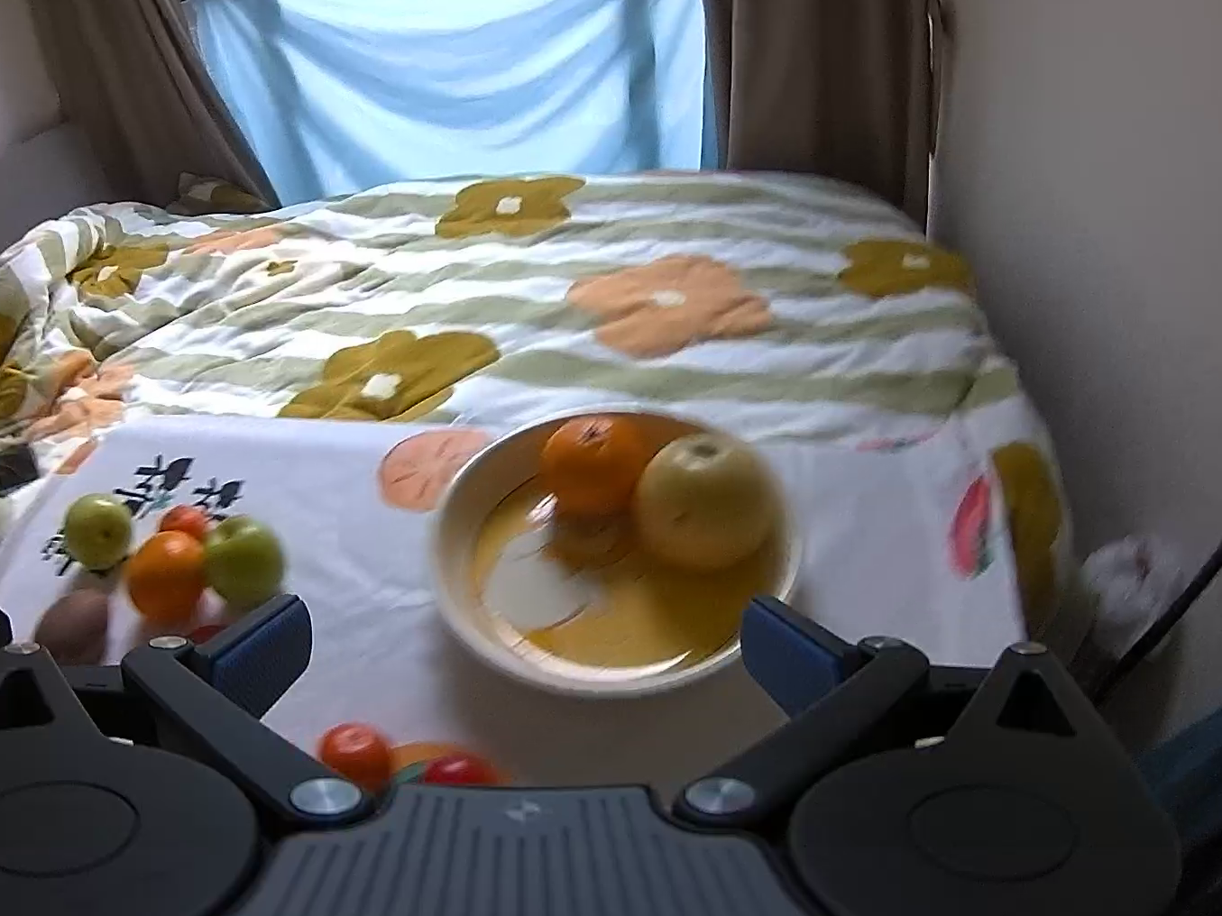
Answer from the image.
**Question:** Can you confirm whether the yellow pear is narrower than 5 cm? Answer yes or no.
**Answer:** No

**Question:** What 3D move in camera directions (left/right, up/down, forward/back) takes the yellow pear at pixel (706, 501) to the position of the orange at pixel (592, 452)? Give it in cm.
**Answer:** 5.1 cm left, 2.4 cm up, 4.8 cm forward

